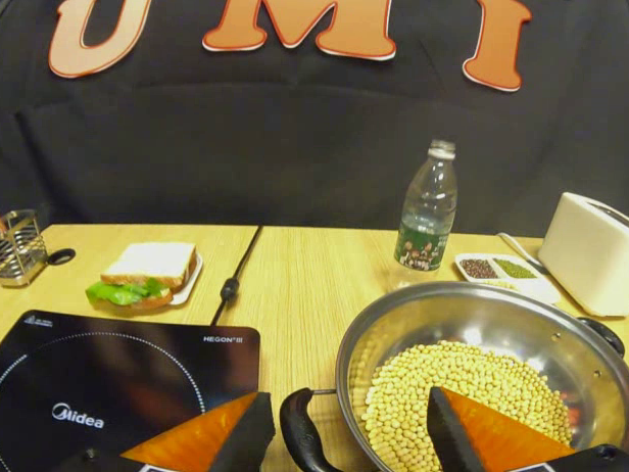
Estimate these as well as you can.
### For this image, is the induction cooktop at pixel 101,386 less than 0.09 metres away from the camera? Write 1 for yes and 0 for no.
0

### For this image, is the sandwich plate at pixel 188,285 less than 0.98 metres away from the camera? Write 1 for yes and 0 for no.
1

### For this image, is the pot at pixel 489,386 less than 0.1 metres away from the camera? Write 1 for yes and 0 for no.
0

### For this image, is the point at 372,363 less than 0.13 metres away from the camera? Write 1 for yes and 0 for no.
0

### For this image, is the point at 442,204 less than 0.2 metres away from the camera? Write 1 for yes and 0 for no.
0

